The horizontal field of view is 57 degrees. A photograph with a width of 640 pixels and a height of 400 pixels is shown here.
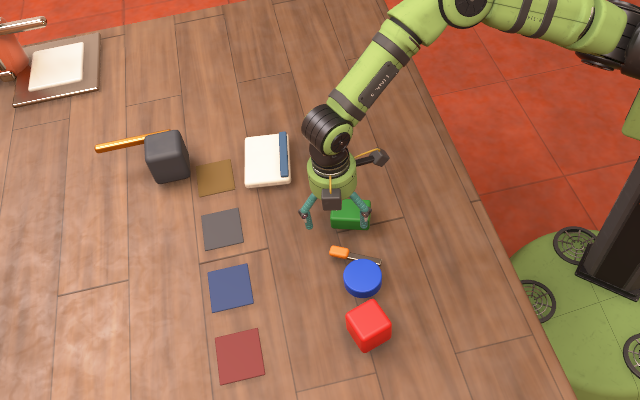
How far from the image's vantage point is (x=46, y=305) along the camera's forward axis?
3.725 ft

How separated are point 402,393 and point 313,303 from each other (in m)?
0.228

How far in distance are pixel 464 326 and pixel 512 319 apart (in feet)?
0.281

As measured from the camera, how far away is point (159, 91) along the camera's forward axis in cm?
147.9

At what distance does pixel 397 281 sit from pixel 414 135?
1.224 ft

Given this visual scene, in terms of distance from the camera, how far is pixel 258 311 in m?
1.089

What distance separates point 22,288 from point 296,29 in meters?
0.924

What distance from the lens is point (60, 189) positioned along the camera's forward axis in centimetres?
131.1

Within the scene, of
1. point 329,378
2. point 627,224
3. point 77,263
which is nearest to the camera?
point 329,378

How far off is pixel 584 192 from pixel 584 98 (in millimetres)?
499

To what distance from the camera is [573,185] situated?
2174 mm

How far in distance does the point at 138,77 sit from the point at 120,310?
669mm

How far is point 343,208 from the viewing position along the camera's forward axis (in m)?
1.166

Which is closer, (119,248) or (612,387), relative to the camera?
(119,248)

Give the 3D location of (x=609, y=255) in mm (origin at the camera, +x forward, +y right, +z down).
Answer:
(1565, 771, 148)

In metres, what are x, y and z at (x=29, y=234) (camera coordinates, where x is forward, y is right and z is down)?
(1.243, -0.614, 0.073)

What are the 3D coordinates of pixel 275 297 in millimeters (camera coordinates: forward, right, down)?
(1103, -84, 183)

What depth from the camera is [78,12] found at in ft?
10.223

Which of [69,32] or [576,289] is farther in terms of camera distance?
[69,32]

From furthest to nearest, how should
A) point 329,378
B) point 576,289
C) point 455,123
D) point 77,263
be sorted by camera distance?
point 455,123
point 576,289
point 77,263
point 329,378

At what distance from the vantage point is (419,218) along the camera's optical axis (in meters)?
1.182

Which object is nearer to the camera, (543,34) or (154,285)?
(543,34)

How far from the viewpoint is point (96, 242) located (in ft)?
3.986
